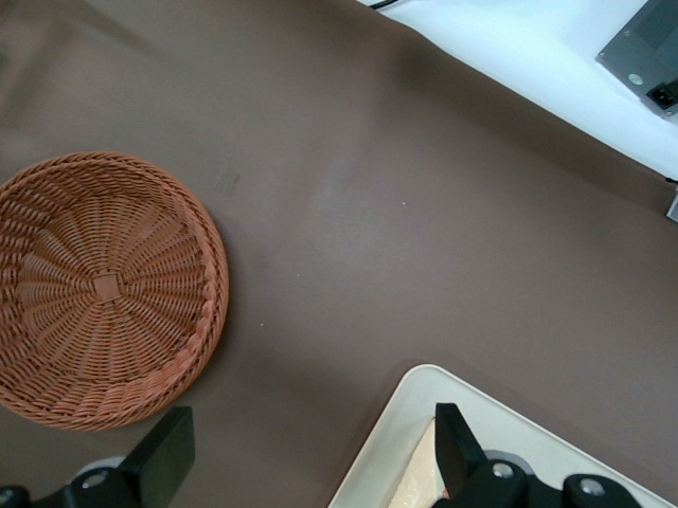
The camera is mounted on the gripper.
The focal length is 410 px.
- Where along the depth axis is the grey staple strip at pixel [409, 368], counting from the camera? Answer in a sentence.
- I can't spot any grey staple strip.
